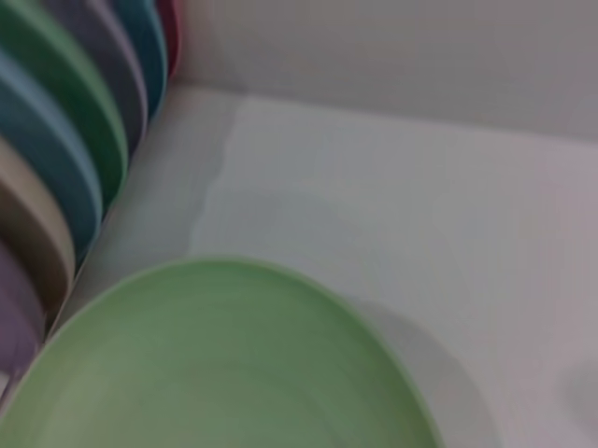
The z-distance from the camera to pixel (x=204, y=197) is 39 cm.
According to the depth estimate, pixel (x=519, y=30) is 33 cm from the camera.
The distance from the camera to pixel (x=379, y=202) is 37 cm.
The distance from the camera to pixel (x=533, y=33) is 33 cm.
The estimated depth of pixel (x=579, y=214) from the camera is 35 cm.
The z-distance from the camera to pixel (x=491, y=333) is 31 cm.
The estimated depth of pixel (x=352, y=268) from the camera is 34 cm.
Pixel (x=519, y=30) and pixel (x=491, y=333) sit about 18 cm from each other.
